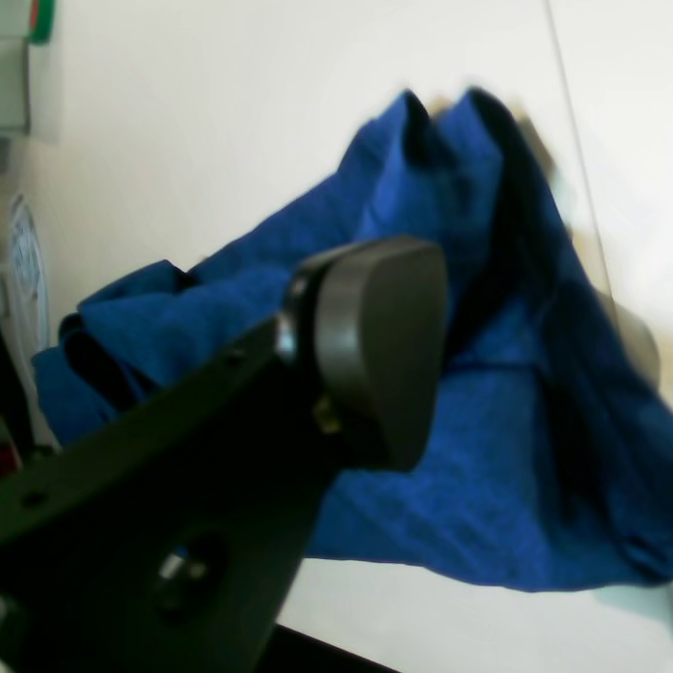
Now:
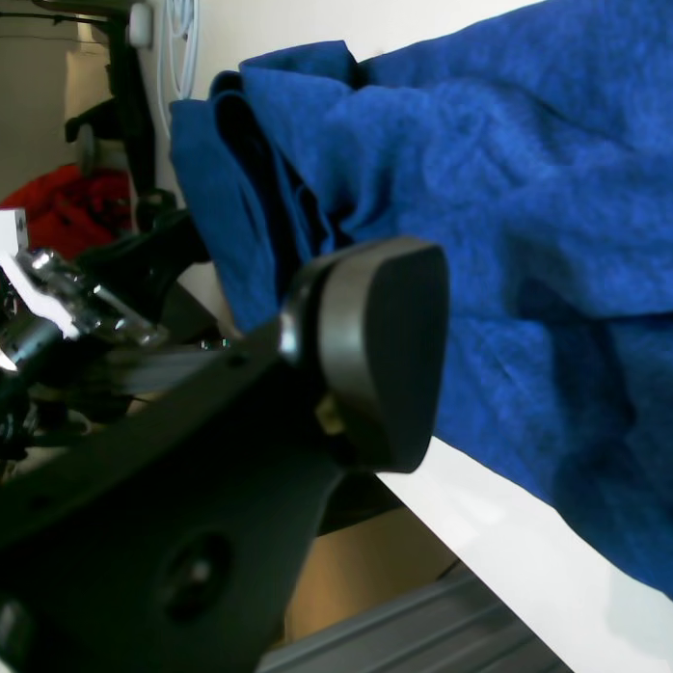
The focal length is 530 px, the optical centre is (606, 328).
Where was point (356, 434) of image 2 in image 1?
on the gripper
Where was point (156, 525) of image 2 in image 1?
on the gripper
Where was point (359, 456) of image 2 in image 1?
on the gripper
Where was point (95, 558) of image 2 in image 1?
on the gripper
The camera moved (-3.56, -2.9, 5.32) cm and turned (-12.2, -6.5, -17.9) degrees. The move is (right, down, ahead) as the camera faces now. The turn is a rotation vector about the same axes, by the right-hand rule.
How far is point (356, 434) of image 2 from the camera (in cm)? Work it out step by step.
In image 1: it moves with the camera, so can't triangulate
Depth by eye ≈ 7.9 cm
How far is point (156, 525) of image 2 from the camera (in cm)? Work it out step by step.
In image 1: it moves with the camera, so can't triangulate
Depth by eye ≈ 5.4 cm
